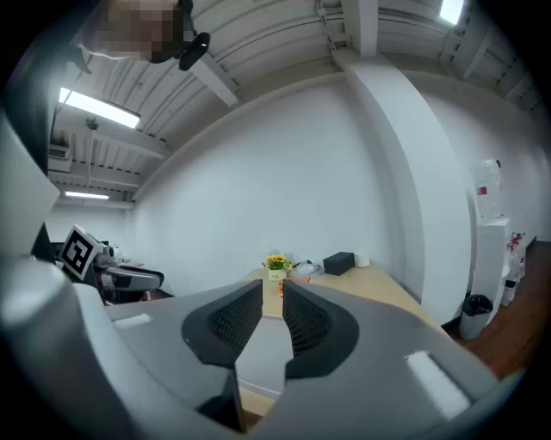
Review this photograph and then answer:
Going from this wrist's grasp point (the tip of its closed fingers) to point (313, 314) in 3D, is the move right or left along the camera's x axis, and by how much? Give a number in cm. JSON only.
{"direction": "right", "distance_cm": 3.0}

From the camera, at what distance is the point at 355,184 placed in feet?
3.100

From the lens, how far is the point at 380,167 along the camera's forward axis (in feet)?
2.851

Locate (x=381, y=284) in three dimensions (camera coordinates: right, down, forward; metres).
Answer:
(0.528, 0.328, 0.495)

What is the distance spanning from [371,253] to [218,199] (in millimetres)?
1601

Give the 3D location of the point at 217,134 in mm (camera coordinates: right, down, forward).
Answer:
(-771, -1117, 1472)

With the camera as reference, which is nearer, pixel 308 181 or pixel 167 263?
pixel 308 181

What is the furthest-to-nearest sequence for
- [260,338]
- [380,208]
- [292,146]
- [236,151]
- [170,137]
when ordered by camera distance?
[170,137], [236,151], [292,146], [380,208], [260,338]

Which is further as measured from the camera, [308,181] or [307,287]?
[308,181]

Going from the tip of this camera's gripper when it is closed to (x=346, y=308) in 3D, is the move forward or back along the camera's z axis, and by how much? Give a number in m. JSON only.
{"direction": "back", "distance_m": 0.049}

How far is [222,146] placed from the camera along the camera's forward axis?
1.429m

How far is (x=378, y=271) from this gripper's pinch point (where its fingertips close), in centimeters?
87.8

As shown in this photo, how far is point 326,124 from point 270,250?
1.311 m

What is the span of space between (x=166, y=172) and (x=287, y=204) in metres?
2.368

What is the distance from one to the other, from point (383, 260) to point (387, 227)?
27.1cm

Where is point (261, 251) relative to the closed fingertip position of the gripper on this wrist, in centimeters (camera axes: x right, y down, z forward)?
(-12.7, 26.7, 110.9)

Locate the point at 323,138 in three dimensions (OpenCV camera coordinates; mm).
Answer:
(441, -729, 1044)

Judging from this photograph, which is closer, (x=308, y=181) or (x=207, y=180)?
(x=308, y=181)

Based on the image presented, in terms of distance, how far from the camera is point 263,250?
3.968 ft

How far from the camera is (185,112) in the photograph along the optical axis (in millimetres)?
1333

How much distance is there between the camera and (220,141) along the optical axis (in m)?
1.442

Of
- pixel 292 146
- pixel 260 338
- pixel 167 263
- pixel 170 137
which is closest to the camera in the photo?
pixel 260 338

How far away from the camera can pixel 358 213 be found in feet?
3.056

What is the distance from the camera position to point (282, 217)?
115.6cm

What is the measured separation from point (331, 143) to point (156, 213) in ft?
10.241

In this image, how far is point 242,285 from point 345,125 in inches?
56.91

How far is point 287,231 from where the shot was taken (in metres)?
1.136
